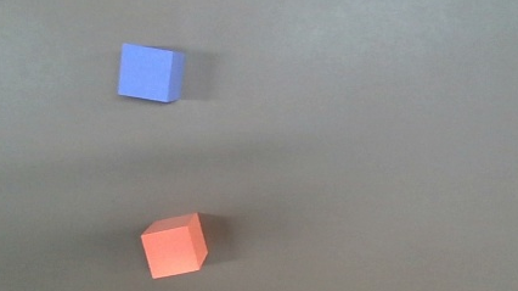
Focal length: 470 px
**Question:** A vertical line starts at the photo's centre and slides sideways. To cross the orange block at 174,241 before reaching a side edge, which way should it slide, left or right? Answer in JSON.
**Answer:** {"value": "left"}

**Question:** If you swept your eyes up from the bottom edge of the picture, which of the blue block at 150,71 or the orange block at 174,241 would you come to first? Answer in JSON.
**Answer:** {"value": "the orange block"}

